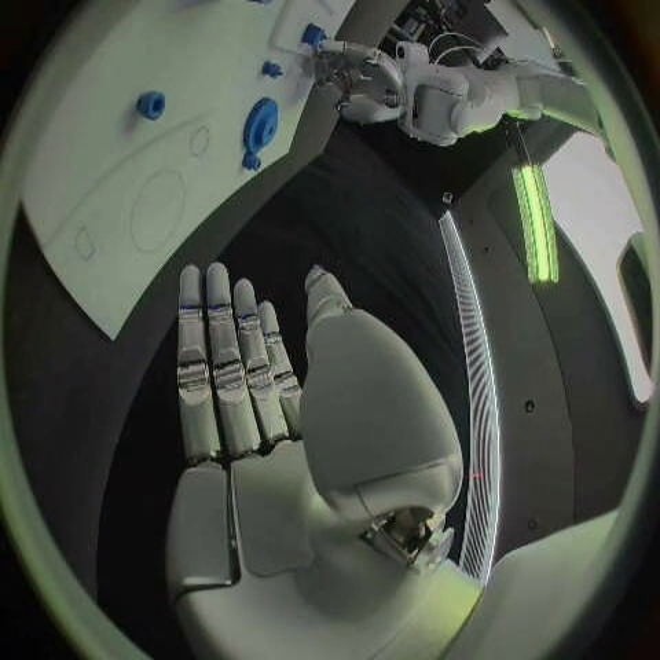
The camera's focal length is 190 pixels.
Judging by eye, point column 233, row 187 is 213 mm from the camera.
Going straight from point column 234, row 142 to point column 234, row 200 covers 104 mm.
The camera depth at point column 234, row 200 is 251 mm.
The real-world distance between point column 223, row 149 and point column 180, row 183 is approximately 62 mm.
Point column 202, row 228 has a depth from the camera of 208 mm.
